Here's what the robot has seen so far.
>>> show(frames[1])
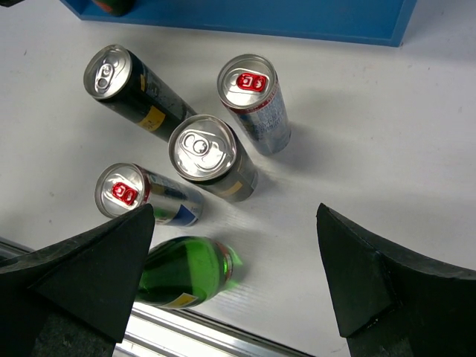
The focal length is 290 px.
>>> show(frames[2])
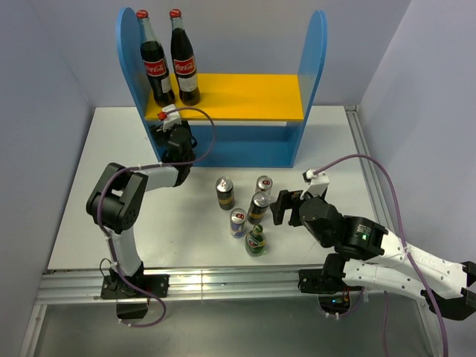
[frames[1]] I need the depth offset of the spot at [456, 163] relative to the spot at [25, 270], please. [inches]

9.6 inches

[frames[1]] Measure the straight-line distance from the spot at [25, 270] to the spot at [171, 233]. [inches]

12.5 inches

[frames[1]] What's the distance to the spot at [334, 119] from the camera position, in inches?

13.9 inches

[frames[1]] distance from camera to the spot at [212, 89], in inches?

15.9 inches

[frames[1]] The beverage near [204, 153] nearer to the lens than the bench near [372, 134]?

yes

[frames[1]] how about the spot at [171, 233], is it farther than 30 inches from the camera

no

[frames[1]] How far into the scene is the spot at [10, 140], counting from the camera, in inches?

19.1 inches

